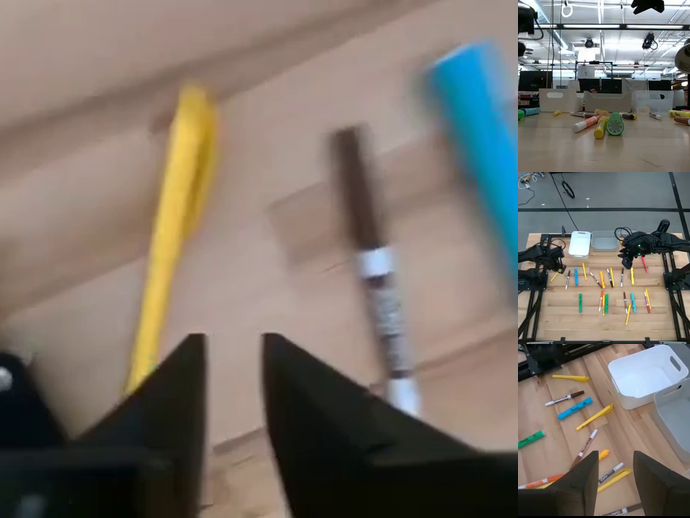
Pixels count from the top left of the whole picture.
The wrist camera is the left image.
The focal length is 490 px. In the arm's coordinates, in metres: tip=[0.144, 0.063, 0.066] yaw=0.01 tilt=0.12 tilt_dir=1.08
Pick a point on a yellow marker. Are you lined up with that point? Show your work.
Yellow marker: at (171, 231)
Where the gripper would land: (206, 271)
Error right in the picture ≈ -0.014 m
Error up in the picture ≈ 0.018 m
Picture right, in the arm's axes = (cos(yaw), sin(yaw)) = (cos(0.01), sin(0.01)) = (1.000, 0.010)
Picture up, in the arm's axes = (-sin(yaw), cos(yaw)) = (-0.010, 1.000)
Move = error right × picture right + error up × picture up = -0.014 × (1.000, 0.010) + 0.018 × (-0.010, 1.000) = (-0.014, 0.018) m
Goal = tip + move = (0.144, 0.063) + (-0.014, 0.018) = (0.130, 0.081) m
Length of the move = √((-0.014)² + 0.018²) = 0.023 m
Lined up (within 0.02 m)? 0.023 ≥ 0.02, so no
